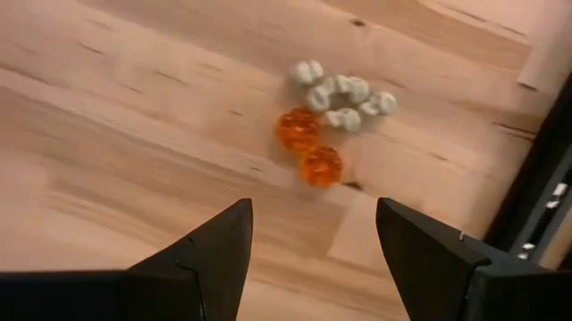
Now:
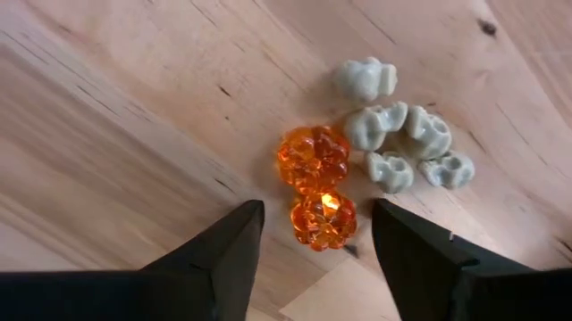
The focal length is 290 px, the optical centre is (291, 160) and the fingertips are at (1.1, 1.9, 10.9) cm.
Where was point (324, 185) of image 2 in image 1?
[309, 141]
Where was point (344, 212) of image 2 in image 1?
[329, 154]
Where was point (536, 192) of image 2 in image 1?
[454, 97]
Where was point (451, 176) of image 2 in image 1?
[379, 105]
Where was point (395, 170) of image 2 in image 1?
[344, 114]
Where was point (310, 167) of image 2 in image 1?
[297, 134]
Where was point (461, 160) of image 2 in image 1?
[381, 94]
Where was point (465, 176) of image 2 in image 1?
[388, 102]
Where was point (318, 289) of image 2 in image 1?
[347, 225]
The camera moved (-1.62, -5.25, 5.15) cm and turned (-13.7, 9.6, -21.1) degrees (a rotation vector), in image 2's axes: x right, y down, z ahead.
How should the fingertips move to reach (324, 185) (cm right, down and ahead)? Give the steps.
Same point in image 1: (309, 141)
Lens distortion: small
Without the rotation = (309, 141) rotated by (13.7, -9.6, 21.1) degrees = (280, 69)
Parallax in y = 69 - 185 = -116 px
Pixels from centre = 69 - 160 = -91 px
Depth = (focal length * move down - pixels from centre * move ahead) / parallax = (290 * (-5.25) - (-91) * 5.15) / (-116) = (-1522.5 - (-468.65)) / (-116) = -1053.85 / (-116) = 9.1 cm
Right of the camera = (x - centre x) * depth / focal length = (324 - 291) * 9.1 / 290 = 1.0 cm
Down from the camera = (y - centre y) * depth / focal length = (185 - 160) * 9.1 / 290 = 0.8 cm
From the fingertips = (right, down, depth) - fingertips = (1.0, 0.8, 9.1) - (1.1, 1.9, 10.9) = (-0.1, -1.1, -1.8) cm
Would the fingertips close on that exact spot? maybe
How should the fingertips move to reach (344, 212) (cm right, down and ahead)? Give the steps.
Same point in image 1: (329, 154)
Lens distortion: small
Without the rotation = (329, 154) rotated by (13.7, -9.6, 21.1) degrees = (294, 90)
Parallax in y = 90 - 212 = -122 px
Pixels from centre = 90 - 160 = -70 px
Depth = (focal length * move down - pixels from centre * move ahead) / parallax = (290 * (-5.25) - (-70) * 5.15) / (-122) = (-1522.5 - (-360.5)) / (-122) = -1162 / (-122) = 9.5 cm
Right of the camera = (x - centre x) * depth / focal length = (344 - 291) * 9.5 / 290 = 1.7 cm
Down from the camera = (y - centre y) * depth / focal length = (212 - 160) * 9.5 / 290 = 1.7 cm
From the fingertips = (right, down, depth) - fingertips = (1.7, 1.7, 9.5) - (1.1, 1.9, 10.9) = (0.6, -0.2, -1.4) cm
Would the fingertips close on that exact spot? yes
